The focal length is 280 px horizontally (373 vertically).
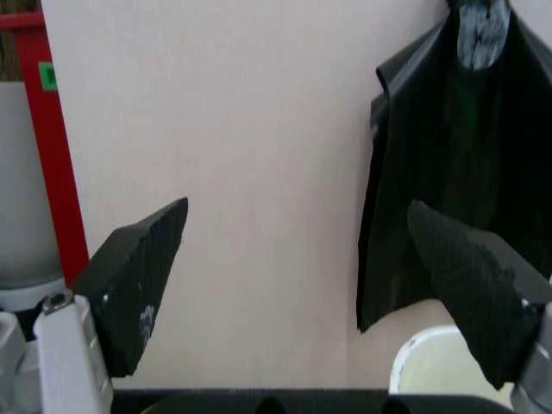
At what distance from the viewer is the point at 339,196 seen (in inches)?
18.35

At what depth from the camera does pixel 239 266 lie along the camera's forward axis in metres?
0.50

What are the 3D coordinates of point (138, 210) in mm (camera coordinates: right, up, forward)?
(-232, 0, 469)

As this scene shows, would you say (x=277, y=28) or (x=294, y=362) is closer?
(x=277, y=28)

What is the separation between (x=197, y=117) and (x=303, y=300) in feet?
0.99

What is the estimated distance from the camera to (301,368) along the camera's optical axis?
21.89 inches

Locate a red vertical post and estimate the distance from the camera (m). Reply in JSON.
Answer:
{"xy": [52, 146], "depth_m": 0.588}

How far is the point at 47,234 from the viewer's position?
0.70 metres

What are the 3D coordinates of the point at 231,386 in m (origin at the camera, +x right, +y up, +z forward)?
(-0.089, -0.270, 0.565)

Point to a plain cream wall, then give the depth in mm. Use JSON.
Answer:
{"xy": [259, 155], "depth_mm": 447}

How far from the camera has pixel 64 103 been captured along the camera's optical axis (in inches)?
16.79

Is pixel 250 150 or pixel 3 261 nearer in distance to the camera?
pixel 250 150

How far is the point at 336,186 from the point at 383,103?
4.76 inches

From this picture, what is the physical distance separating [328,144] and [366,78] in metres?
0.09

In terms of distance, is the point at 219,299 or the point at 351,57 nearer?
the point at 351,57

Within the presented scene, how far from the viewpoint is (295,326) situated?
1.739 ft

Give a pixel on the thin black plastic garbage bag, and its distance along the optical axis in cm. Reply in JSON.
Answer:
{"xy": [448, 172], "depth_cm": 41.0}

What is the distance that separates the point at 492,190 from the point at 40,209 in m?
0.94

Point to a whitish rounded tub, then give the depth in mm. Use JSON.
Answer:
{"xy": [26, 207], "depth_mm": 662}

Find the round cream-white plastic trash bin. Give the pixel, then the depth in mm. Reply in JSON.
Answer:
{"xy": [431, 366], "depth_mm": 377}

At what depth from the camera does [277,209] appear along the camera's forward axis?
0.47m

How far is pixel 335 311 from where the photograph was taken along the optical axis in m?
0.52
